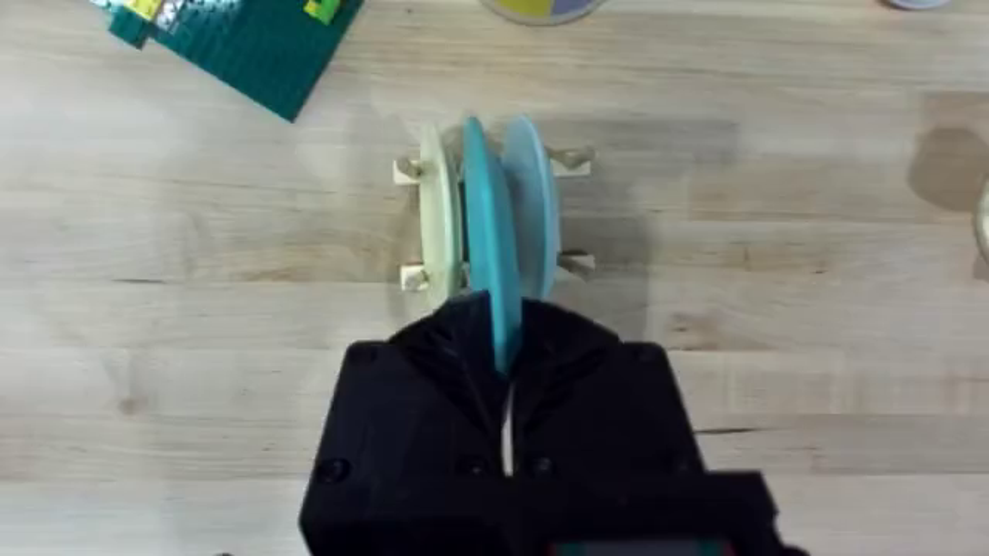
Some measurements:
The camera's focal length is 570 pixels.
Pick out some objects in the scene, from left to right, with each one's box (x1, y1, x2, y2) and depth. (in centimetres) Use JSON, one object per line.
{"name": "green building block baseplate", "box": [94, 0, 362, 120], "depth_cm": 35.9}
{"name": "light blue plate", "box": [502, 116, 561, 300], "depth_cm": 27.4}

